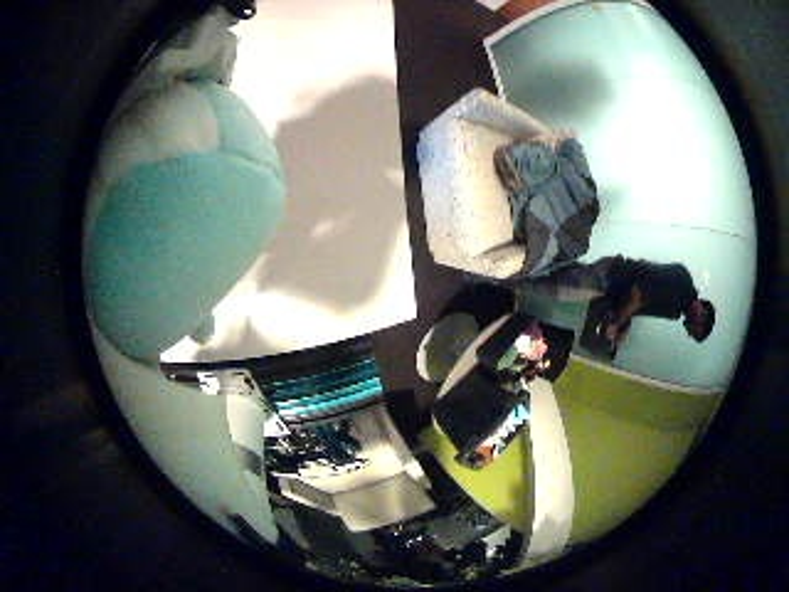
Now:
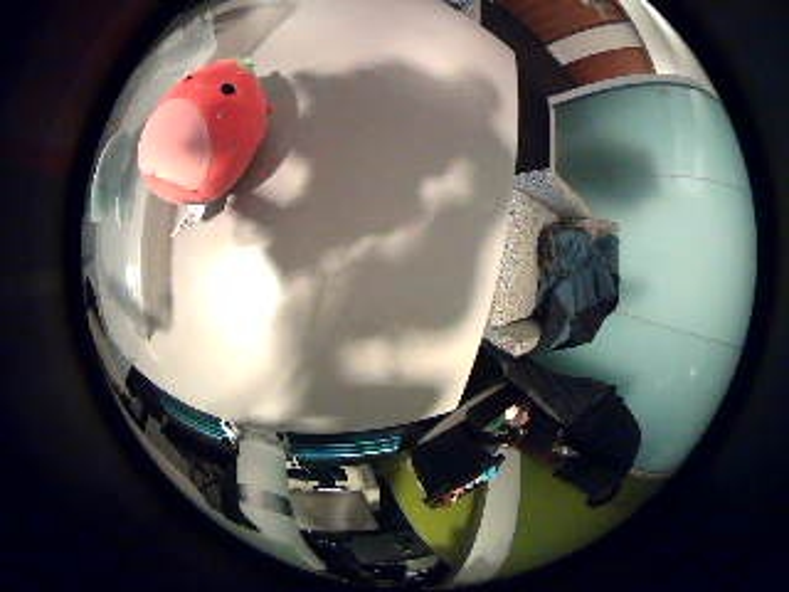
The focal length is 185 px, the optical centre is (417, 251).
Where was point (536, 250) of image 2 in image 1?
[494, 172]
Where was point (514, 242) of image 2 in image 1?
[467, 170]
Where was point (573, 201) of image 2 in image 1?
[520, 118]
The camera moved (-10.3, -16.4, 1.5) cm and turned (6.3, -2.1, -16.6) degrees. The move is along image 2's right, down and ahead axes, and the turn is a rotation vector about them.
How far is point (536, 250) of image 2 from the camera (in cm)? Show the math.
Match in image 1: (494, 172)
Lens distortion: too large to triangulate
Depth by eye ≈ 85.6 cm
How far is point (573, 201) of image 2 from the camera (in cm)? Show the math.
Match in image 1: (520, 118)
Lens distortion: too large to triangulate
Depth by eye ≈ 74.7 cm
